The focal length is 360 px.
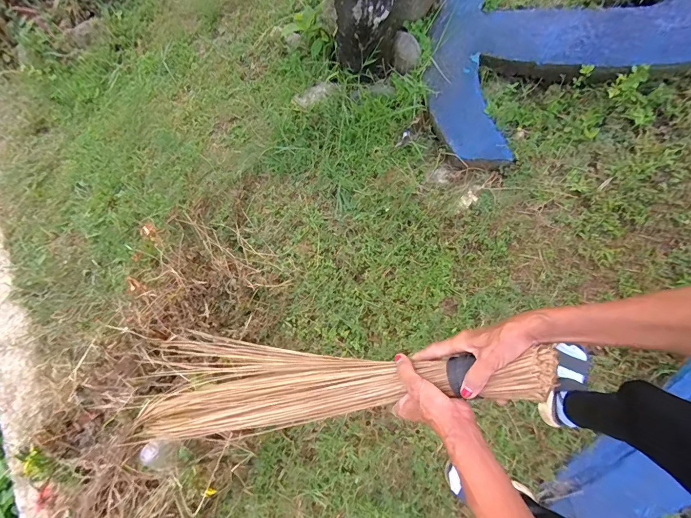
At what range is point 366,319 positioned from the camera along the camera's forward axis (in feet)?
3.384

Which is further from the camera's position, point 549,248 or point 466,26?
point 466,26

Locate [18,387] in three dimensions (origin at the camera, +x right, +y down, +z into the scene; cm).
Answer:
(-98.5, 38.6, 108.4)

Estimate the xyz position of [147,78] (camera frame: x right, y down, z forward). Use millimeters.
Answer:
(-780, -713, 1419)

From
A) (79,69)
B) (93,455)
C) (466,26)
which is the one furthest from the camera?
(79,69)

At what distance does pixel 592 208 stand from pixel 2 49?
235.1 centimetres

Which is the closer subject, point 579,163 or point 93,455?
point 93,455

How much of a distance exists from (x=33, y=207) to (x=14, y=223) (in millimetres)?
84

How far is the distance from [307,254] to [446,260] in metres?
0.421

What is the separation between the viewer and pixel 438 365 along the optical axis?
439 millimetres

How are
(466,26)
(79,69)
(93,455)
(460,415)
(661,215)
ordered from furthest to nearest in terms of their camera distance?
1. (79,69)
2. (466,26)
3. (661,215)
4. (93,455)
5. (460,415)

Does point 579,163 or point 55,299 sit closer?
point 579,163

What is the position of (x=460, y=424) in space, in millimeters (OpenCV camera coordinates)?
(121, 173, 378)

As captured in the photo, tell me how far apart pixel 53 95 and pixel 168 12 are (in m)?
0.572

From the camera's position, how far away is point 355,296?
1.049 meters

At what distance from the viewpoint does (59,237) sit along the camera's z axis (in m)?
1.270

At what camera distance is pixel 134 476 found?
73.5 centimetres

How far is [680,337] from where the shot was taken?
1.046 ft

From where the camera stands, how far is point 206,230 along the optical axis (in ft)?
3.648

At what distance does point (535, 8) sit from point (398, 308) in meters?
1.039

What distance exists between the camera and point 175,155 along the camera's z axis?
4.150ft

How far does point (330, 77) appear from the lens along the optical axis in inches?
48.16

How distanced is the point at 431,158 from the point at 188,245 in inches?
33.00
